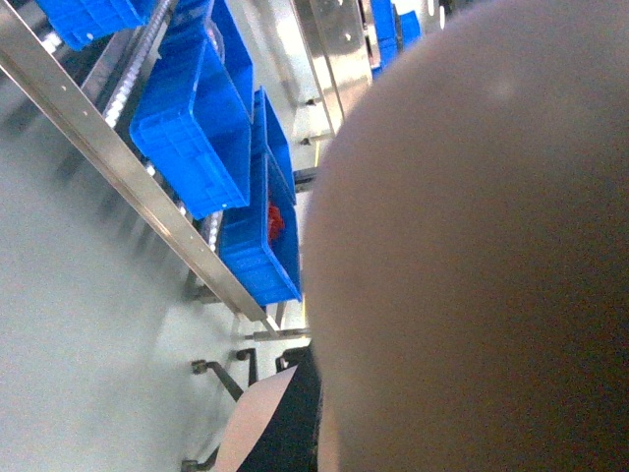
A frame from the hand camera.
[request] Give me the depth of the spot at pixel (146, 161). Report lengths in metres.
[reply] 0.98
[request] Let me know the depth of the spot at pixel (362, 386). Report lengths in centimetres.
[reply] 6
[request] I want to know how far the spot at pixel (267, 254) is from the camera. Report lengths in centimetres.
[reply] 120
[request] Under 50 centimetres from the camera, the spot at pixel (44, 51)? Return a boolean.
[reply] False
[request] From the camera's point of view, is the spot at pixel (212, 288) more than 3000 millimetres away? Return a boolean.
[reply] False
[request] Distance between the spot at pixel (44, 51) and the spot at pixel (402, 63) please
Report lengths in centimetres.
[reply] 87
